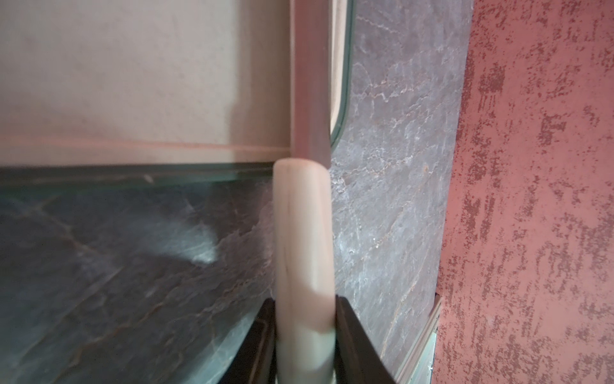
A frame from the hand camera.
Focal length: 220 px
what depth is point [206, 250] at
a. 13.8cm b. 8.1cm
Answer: b
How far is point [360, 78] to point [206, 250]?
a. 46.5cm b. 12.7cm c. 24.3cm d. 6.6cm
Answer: b
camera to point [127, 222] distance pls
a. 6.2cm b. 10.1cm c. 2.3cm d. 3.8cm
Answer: a
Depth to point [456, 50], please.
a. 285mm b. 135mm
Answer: a
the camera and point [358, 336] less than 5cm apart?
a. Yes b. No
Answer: b
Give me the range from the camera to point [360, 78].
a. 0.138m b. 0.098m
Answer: a
